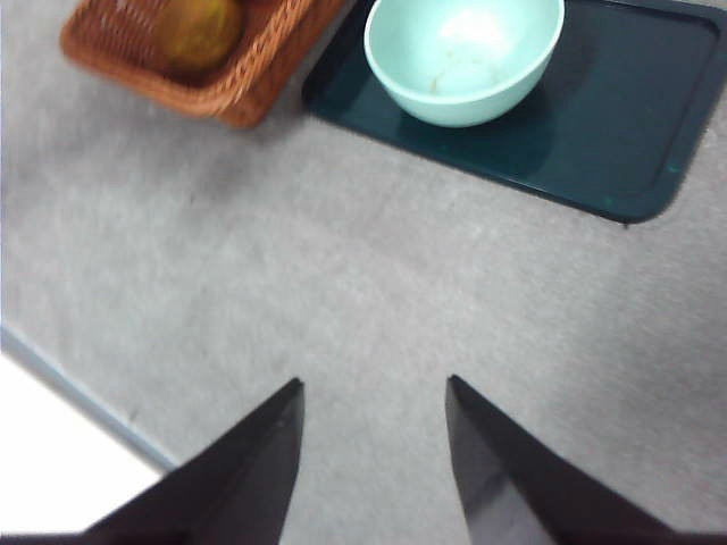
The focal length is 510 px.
pre-approach fingertip alignment for the dark tray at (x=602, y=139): Right: 0.143 m, up: 0.033 m.
jaws-to-bowl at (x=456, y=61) translation: Right: 0.060 m, up: 0.079 m, forward: 0.295 m.
the dark tray ahead of fingertips along the gripper's pointing direction: 0.225 m.
